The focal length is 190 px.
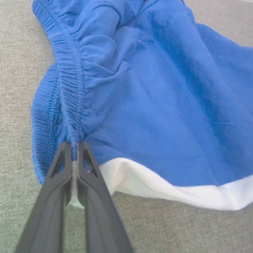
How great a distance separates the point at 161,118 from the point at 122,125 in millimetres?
30

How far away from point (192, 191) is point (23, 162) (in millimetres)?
109

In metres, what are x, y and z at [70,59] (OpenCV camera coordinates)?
(-0.036, -0.044, 0.123)

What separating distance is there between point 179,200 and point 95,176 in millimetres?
72

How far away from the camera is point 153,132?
14.5 cm

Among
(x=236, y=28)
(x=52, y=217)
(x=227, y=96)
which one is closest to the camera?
(x=52, y=217)

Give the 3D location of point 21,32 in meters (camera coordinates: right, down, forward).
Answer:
(-0.096, -0.088, 0.162)

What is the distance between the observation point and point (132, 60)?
17.2 centimetres

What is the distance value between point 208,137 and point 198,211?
5.3cm

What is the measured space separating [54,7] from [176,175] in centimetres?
15.7

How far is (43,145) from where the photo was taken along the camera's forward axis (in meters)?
0.107

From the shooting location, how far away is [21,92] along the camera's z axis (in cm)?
13.2

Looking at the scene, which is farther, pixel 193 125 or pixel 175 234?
pixel 193 125

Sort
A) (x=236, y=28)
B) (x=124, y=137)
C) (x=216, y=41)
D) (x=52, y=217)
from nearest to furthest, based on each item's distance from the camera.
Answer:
1. (x=52, y=217)
2. (x=124, y=137)
3. (x=216, y=41)
4. (x=236, y=28)

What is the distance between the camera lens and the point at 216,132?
16.3 cm

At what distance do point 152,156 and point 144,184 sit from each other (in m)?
0.024

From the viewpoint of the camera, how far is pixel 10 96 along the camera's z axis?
5.01 inches

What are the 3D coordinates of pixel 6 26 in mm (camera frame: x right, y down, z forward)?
(-111, -94, 159)

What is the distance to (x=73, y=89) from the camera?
11.6cm

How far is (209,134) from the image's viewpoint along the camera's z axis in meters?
0.164

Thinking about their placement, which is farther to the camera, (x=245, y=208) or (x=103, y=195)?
(x=245, y=208)

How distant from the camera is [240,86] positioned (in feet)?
0.692
